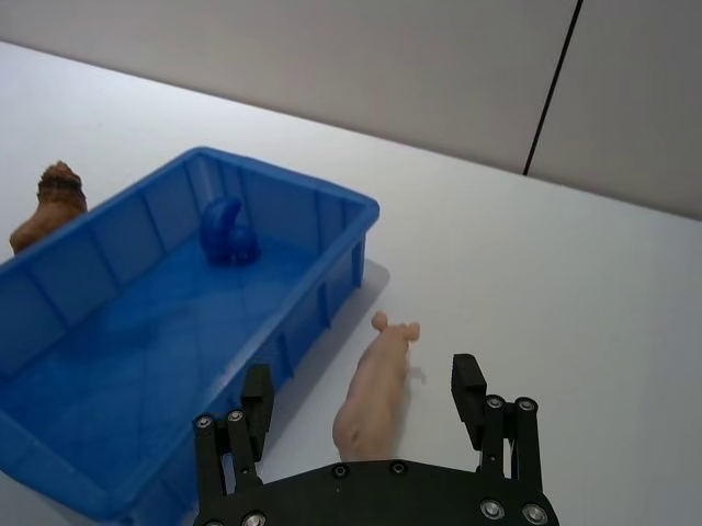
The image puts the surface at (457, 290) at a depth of 34.7 cm.
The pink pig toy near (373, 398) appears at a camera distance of 22.4 cm.
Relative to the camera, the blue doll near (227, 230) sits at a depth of 34.6 cm.
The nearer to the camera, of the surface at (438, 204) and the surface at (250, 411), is the surface at (250, 411).
